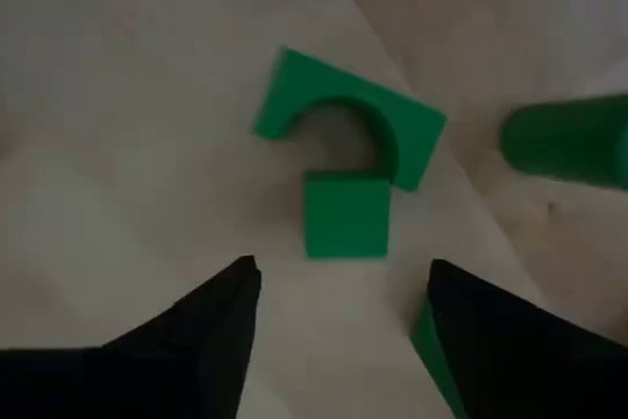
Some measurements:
If the image is cropped to the columns between its left edge and the green arch block located at [362, 92]'s center, is the green cylinder located at [591, 142]'s center inside the crop?

no

After the wrist spins the camera half a turn around its viewing axis, where would the green cube located at [345, 214] be relative to the green cylinder located at [591, 142]: right or left?

right

